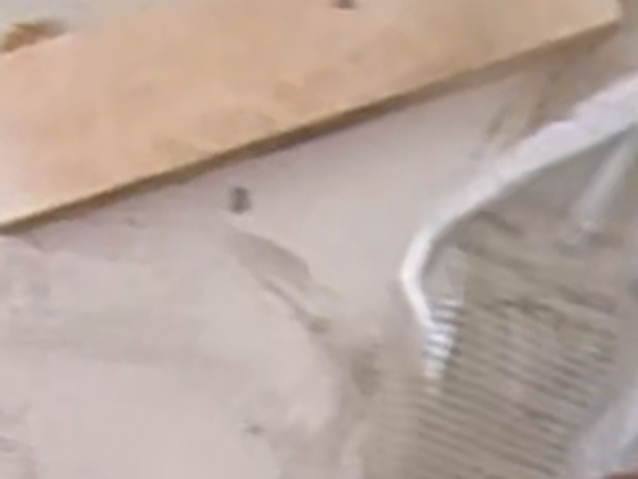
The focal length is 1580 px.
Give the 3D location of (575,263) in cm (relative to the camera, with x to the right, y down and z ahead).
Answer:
(7.3, 0.7, 44.7)

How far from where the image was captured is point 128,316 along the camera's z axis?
454 millimetres

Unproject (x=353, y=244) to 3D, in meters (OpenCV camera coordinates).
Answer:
(0.010, 0.002, 0.460)

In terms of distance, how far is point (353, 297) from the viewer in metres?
0.46

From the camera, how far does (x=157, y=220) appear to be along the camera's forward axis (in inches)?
18.03

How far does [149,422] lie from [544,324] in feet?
0.38

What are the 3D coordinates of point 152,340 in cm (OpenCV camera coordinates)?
(-4.8, 2.9, 45.3)

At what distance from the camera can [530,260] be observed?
438 millimetres

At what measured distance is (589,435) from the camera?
44.7cm

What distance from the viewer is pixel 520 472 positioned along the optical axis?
43.8 cm

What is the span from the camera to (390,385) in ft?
1.38

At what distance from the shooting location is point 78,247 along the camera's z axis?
456mm

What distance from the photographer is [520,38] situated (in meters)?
0.45

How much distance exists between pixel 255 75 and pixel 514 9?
0.253 ft
